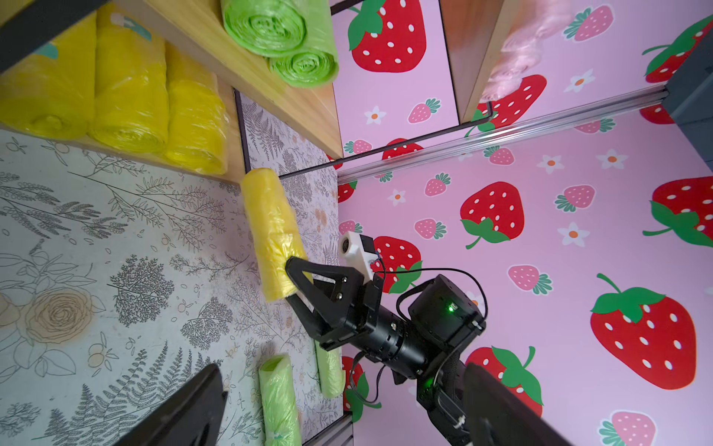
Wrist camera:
Operator: For the green roll at x=280, y=426, the stationary target, which direction must the yellow plastic roll at x=63, y=67 be moved horizontally in the image?
Options: right | left
Robot: right
Operator: In this photo, which way must the yellow plastic roll at x=63, y=67 travel vertically to reach the green roll at x=280, y=426: up or down?
Options: down | up
Robot: down
Operator: Seen from the camera, does the green roll at x=280, y=426 have to move closer or farther to get over to the yellow plastic roll at x=63, y=67?
Options: closer | farther
Robot: closer
